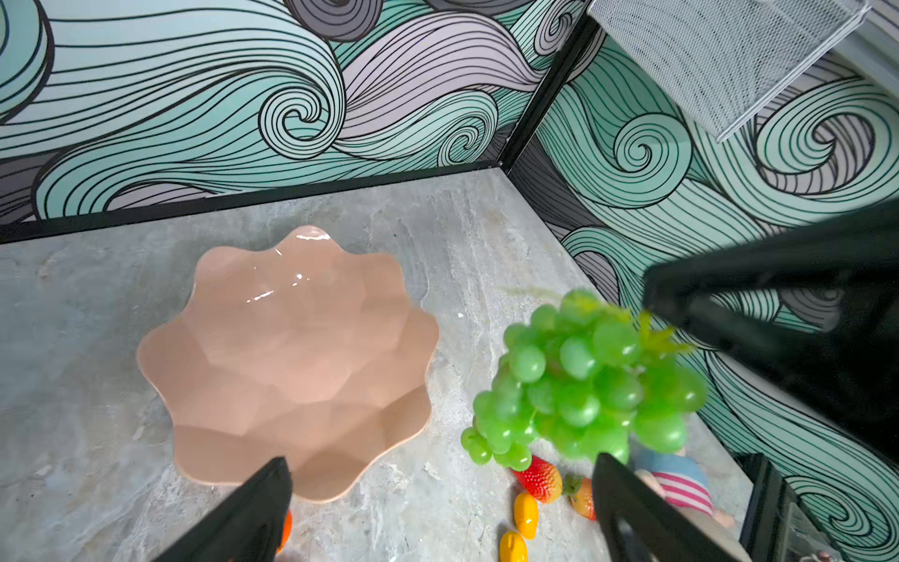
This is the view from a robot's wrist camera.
To drag the pink scalloped fruit bowl at column 285, row 366 toward the middle of the image, which side of it do you hold, right or left? Right.
Looking through the wrist camera, on which side of the gripper would you find the red strawberry at column 541, row 478: right or left? Right.
